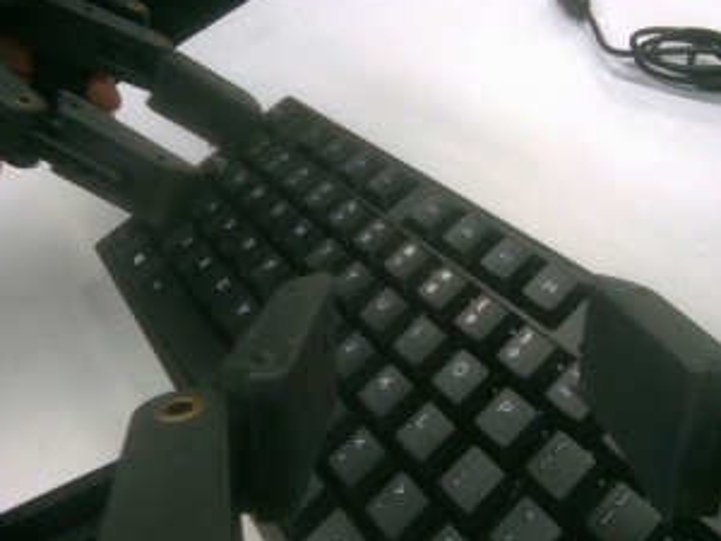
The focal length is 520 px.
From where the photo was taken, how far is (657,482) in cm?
7.2

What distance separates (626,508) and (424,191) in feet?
0.440

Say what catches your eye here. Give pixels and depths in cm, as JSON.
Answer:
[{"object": "keyboard", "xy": [385, 301], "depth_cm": 18.2}]

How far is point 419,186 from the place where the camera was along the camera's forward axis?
0.214m

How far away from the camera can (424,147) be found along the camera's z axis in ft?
0.850

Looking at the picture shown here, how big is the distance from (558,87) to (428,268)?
13.5 cm

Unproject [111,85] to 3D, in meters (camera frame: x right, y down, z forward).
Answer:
(-0.102, -0.077, 0.228)

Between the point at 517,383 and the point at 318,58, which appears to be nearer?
the point at 517,383

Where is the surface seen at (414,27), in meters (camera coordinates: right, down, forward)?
(0.035, -0.155, 0.332)

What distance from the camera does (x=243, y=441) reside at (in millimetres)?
71

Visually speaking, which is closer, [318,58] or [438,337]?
[438,337]

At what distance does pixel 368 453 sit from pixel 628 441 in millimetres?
87

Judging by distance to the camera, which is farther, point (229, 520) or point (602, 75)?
point (602, 75)

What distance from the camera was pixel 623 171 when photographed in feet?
0.684

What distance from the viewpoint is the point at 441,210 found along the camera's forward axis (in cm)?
19.7

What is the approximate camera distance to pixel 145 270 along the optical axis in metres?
0.242

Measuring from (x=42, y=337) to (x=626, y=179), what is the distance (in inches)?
10.93

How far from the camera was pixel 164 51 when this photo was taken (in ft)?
0.671
